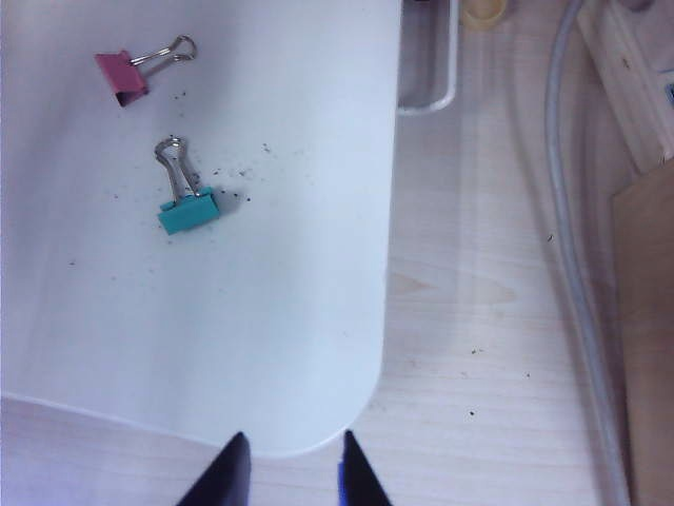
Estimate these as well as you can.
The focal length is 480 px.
**Question:** In the wrist view, how should the gripper be shifted to sit in line with the pink clip located at (120, 69)? Answer in a sentence.
**Answer:** To aim the arm at the pink clip located at (120, 69), jog it 10.7 centimeters left and 3.3 centimeters up.

**Question:** After a 20 centimeters push forward along its pointing axis, is the end effector still shy of the teal clip located at (187, 211)?
**Answer:** No.

**Question:** How far should I advance the hand so its fingertips are level with the pink clip located at (120, 69)? Answer in a sentence.
**Answer:** Ignoring sideways offset, the pink clip located at (120, 69) is ahead of the fingertips along the gripper's axis by 19.1 centimeters.

**Question:** Tell me which way, left or right, the TCP should go for the teal clip located at (187, 211). Answer in a sentence.
**Answer:** Horizontally, the teal clip located at (187, 211) is offset from the gripper to the left.

